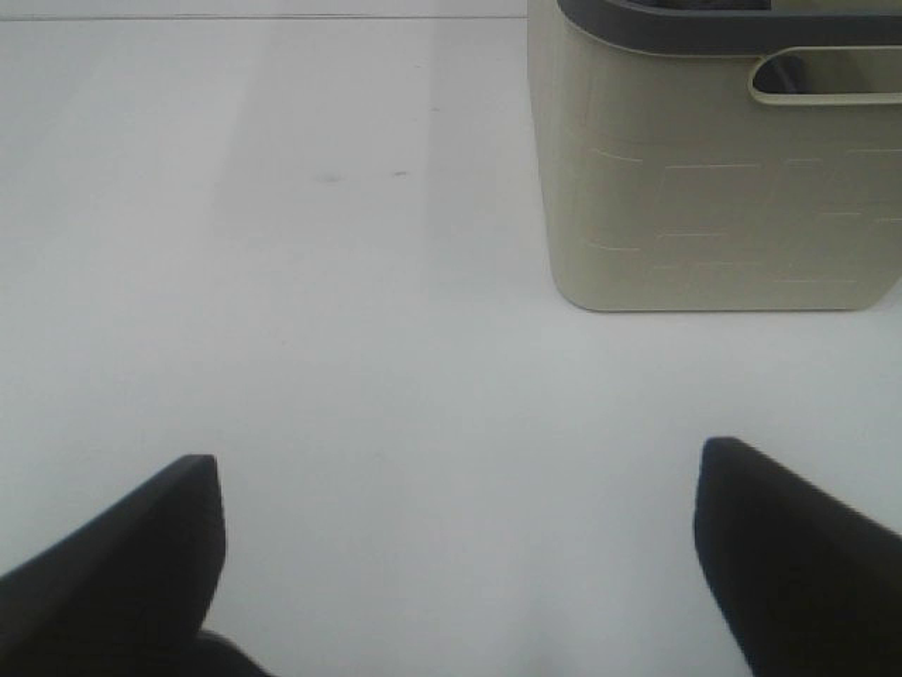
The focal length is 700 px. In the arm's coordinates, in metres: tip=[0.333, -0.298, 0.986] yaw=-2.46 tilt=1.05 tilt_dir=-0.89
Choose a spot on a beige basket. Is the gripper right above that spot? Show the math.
Beige basket: pixel (705, 185)
Where the gripper would land: below the image
Gap right in the image ≈ 0.132 m
Gap up in the image ≈ 0.220 m
Image right, in the arm's axes = (cos(yaw), sin(yaw)) = (cos(-2.46), sin(-2.46)) = (-0.777, -0.630)
Image up, in the arm's axes = (-sin(yaw), cos(yaw)) = (0.630, -0.777)
Move = gap right × image right + gap up × image up = 0.132 × (-0.777, -0.630) + 0.220 × (0.630, -0.777) = (0.036, -0.254) m
Target = tip + move = (0.333, -0.298) + (0.036, -0.254) = (0.369, -0.552) m
Length of the move = √(0.036² + (-0.254)²) = 0.257 m
Lined up (within 0.02 m)? 0.257 ≥ 0.02, so no
